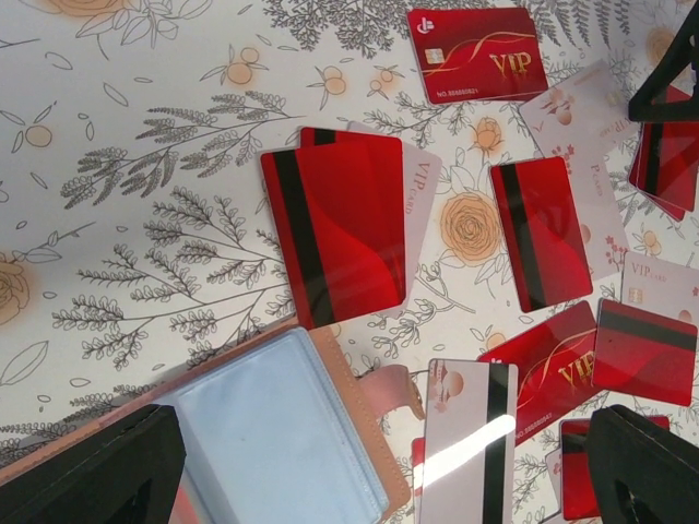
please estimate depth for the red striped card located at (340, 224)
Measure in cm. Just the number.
23.2

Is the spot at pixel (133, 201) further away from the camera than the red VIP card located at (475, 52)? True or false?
false

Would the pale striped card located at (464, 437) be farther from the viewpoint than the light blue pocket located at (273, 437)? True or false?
true

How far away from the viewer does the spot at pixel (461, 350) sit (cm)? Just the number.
24.8

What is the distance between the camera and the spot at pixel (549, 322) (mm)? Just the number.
266

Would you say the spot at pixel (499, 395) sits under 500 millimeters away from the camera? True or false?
true

